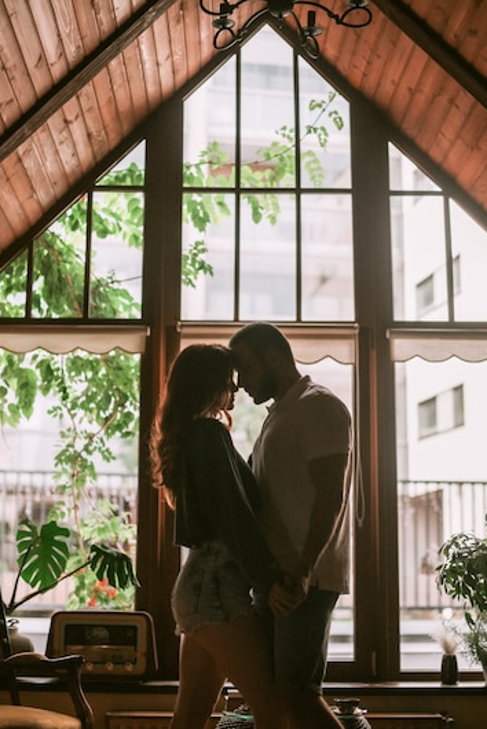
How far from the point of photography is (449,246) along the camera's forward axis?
215 inches

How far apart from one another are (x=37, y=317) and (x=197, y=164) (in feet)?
3.80

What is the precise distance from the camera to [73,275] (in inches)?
212

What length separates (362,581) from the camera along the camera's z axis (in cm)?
517

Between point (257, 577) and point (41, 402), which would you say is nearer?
point (257, 577)

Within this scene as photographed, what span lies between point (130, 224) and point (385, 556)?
83.3 inches

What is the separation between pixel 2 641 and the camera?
4.39 m

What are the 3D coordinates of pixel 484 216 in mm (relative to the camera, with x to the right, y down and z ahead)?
(1243, -762, 5470)

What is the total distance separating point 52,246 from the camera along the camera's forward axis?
539 centimetres

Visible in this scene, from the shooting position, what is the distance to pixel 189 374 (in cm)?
270

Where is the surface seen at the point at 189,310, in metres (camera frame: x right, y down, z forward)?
(-0.28, -0.28, 5.41)

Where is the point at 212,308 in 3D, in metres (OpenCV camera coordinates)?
(-0.16, -0.28, 5.37)

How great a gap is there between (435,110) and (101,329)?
1960 mm

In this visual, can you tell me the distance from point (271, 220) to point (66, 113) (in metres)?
1.22

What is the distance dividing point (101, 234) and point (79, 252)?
0.15 metres

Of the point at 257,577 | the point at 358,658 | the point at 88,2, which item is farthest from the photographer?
the point at 358,658

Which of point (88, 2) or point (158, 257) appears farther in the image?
point (158, 257)

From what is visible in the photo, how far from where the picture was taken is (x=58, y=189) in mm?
5317

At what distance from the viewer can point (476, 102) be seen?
15.9 ft

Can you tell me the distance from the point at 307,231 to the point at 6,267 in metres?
1.55

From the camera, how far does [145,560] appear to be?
5161 mm

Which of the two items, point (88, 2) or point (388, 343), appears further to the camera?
point (388, 343)

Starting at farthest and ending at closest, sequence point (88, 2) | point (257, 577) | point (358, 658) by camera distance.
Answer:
point (358, 658), point (88, 2), point (257, 577)
